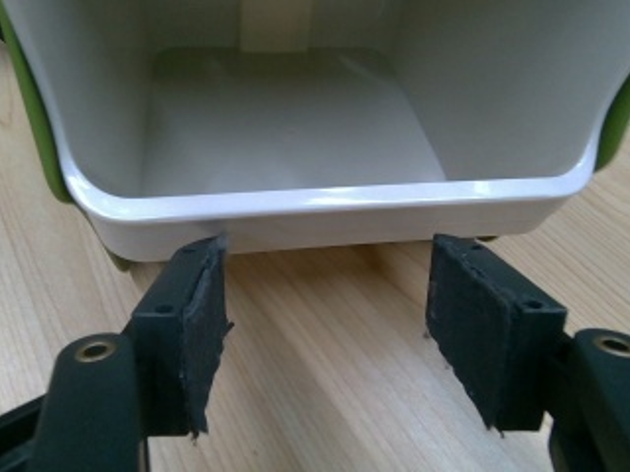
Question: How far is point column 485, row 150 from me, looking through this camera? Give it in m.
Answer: 0.159

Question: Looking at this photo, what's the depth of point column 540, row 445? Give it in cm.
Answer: 13.8

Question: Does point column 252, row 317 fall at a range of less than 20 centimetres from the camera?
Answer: yes

